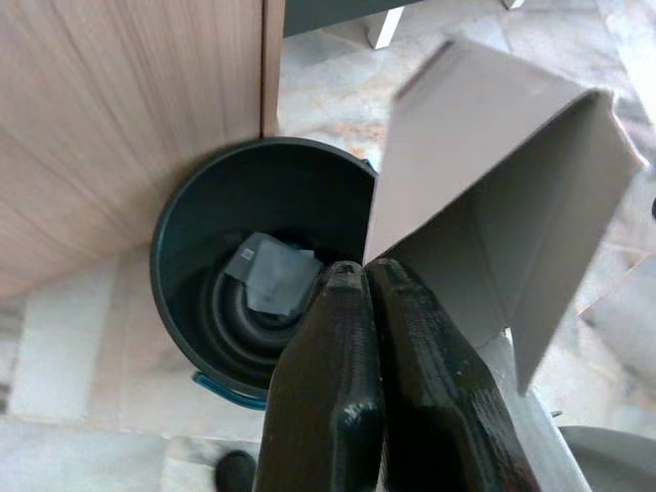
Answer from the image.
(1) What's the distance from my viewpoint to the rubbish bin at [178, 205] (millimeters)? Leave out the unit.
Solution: 440
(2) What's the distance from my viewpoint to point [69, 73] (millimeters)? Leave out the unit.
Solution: 304
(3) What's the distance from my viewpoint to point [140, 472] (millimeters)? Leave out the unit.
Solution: 598
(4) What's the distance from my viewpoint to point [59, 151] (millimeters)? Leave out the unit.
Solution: 368
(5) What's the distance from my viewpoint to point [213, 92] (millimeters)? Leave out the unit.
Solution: 397
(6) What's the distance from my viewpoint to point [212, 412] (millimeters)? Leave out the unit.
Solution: 635
